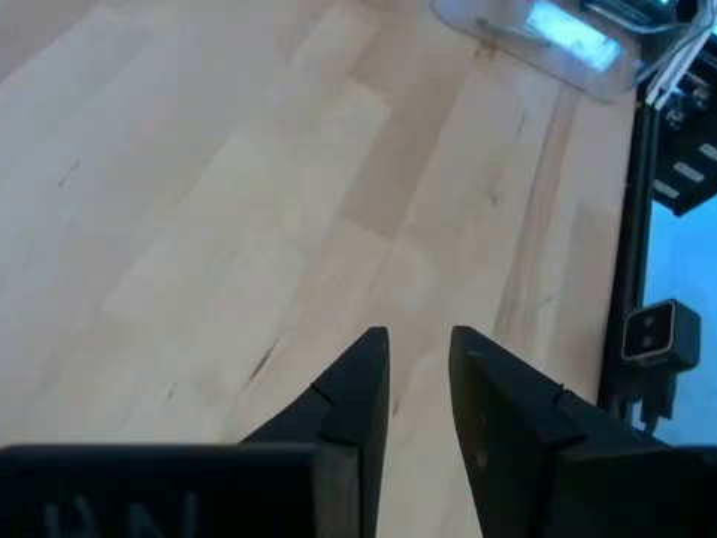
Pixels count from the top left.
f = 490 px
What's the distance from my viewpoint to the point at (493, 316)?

358 mm

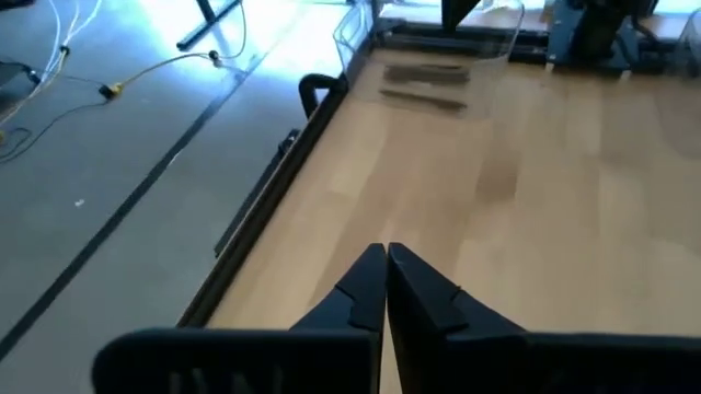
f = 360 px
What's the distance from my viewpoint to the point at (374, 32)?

685 mm

